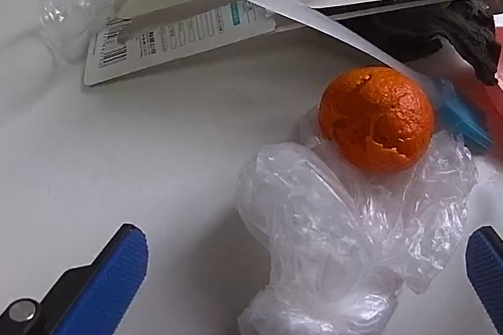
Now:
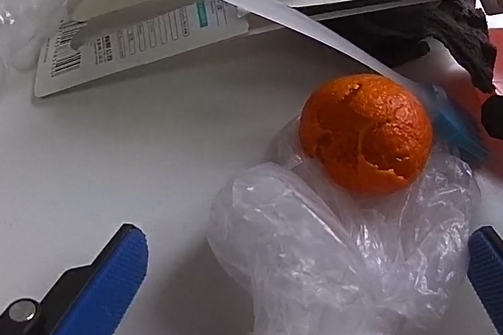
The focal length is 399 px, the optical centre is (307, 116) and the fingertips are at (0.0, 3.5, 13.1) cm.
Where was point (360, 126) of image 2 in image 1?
[371, 113]
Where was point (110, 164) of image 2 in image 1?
[151, 144]
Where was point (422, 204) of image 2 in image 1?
[424, 181]
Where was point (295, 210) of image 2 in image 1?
[306, 176]
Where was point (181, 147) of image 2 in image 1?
[215, 129]
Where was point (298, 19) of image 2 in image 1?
[318, 19]
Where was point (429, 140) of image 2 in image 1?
[430, 125]
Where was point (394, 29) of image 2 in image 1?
[404, 28]
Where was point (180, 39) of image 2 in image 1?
[215, 35]
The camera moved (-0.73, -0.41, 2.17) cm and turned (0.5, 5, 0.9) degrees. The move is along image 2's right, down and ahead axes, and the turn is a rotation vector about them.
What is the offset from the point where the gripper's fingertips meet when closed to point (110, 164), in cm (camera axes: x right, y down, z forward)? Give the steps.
Match in image 1: (151, 144)
Lens distortion: too large to triangulate
Estimated depth ≈ 14.2 cm
Right of the camera ≈ -7.8 cm
Down from the camera ≈ 1.9 cm
From the fingertips = (right, down, depth) − fingertips = (-7.8, 1.9, 14.2) − (0.0, 3.5, 13.1) = (-7.8, -1.6, 1.1) cm
Between the fingers? no
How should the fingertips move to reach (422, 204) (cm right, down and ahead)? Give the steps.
Match in image 1: (424, 181)
Lens distortion: small
Corrected for the turn = (424, 181) rotated by (-0.5, -5, -0.9) degrees = (388, 182)
Parallax in x = 388 − 422 = -34 px
Pixels from centre = 388 − 307 = 81 px
Depth = (focal length × move right − pixels from centre × move ahead) / parallax = (399 × (-0.73) − 81 × 2.17) / (-34) = (-291.27 − 175.77) / (-34) = -467.04 / (-34) = 13.7 cm
Right of the camera ≈ 4.1 cm
Down from the camera ≈ 3.1 cm
From the fingertips = (right, down, depth) − fingertips = (4.1, 3.1, 13.7) − (0.0, 3.5, 13.1) = (4.1, -0.4, 0.6) cm
Between the fingers? maybe
